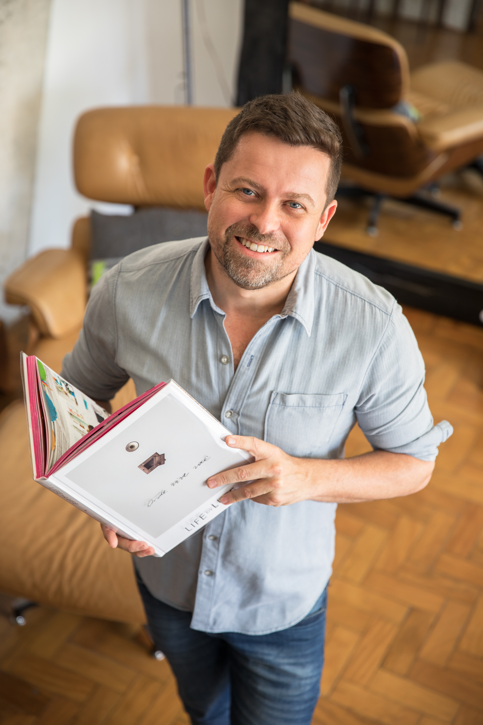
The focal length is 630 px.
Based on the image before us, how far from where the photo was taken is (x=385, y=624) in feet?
6.79

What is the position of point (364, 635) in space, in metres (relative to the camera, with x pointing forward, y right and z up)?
(2.04, 0.40, -0.88)

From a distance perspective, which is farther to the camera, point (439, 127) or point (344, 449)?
point (439, 127)

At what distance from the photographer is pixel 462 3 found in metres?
2.32

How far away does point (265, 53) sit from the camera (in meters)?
3.03

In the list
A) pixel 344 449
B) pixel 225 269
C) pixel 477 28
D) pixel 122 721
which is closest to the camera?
pixel 225 269

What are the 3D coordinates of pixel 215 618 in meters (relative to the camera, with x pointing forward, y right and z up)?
(1.20, -0.05, -0.49)

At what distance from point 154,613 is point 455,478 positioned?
5.29ft

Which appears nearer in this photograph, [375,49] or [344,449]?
[344,449]

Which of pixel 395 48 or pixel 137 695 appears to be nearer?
pixel 137 695

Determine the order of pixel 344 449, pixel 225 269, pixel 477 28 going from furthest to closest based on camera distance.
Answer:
pixel 477 28
pixel 344 449
pixel 225 269

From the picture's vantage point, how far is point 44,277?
2.50m

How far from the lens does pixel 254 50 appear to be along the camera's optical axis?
120 inches

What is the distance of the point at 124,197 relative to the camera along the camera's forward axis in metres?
2.71

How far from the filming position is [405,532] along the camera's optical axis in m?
2.35

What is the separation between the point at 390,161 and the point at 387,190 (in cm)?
21

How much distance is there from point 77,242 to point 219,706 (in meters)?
2.01

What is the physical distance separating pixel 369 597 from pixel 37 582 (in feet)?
3.57

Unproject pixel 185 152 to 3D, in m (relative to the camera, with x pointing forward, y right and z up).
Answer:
(2.62, -0.23, 0.87)

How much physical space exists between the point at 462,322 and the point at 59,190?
2.29 metres

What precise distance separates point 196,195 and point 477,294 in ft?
4.93

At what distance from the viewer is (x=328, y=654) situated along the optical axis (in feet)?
6.51

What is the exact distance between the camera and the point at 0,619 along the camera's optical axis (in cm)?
206
